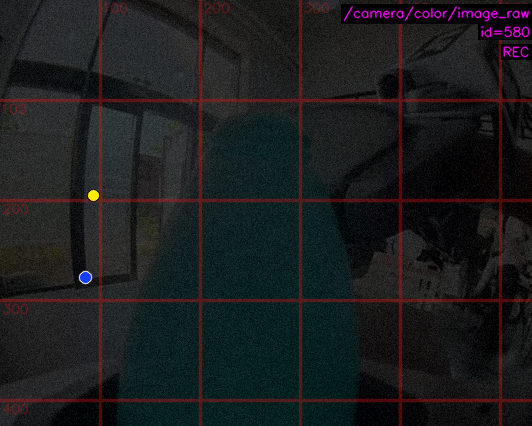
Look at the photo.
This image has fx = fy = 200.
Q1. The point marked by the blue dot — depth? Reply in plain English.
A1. Depth: 1.70 meters.

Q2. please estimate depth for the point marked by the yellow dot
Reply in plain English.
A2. It's about 1.86 meters away.

